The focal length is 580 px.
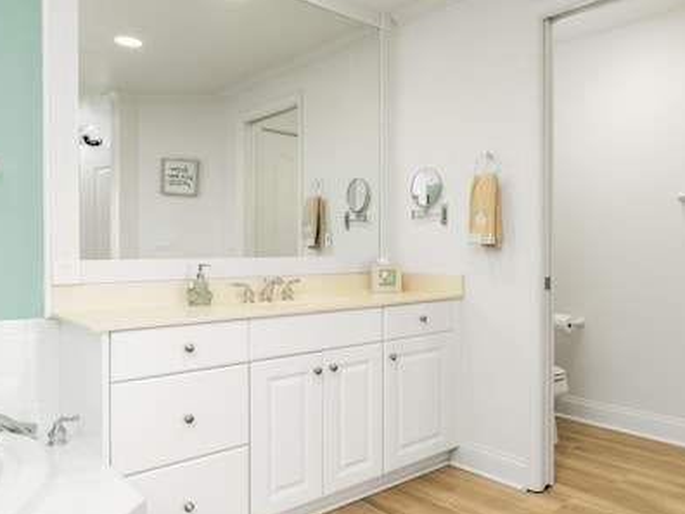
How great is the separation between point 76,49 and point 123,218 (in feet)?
2.12

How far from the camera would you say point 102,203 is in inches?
93.6

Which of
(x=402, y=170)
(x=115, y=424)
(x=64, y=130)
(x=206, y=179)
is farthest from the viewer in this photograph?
(x=402, y=170)

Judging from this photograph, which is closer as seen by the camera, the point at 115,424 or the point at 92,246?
the point at 115,424

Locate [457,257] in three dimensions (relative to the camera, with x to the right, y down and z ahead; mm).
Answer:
(585, 0, 2859)

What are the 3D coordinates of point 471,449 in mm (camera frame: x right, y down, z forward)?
(640, 949, 2787)

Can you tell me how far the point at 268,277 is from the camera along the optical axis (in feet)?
9.17

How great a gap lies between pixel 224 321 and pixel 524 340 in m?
1.33

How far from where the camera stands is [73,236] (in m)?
2.28

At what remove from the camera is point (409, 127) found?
313cm

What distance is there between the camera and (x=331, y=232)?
9.99ft

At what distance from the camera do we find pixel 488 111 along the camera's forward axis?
8.86 feet

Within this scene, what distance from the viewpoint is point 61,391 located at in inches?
88.1

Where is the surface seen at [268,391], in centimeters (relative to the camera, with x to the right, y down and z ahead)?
(-26, 50, 220)

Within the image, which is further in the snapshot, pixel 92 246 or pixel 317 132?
pixel 317 132

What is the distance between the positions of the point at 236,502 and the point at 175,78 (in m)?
1.74

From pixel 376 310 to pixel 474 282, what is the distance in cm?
57

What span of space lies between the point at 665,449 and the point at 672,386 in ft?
1.13

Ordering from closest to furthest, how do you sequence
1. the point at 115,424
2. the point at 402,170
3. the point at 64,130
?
the point at 115,424 → the point at 64,130 → the point at 402,170

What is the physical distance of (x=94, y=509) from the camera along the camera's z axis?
1397 millimetres

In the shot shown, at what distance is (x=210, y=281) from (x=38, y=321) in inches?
25.7

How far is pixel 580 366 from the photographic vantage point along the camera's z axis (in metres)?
3.49

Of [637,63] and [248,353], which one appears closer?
[248,353]
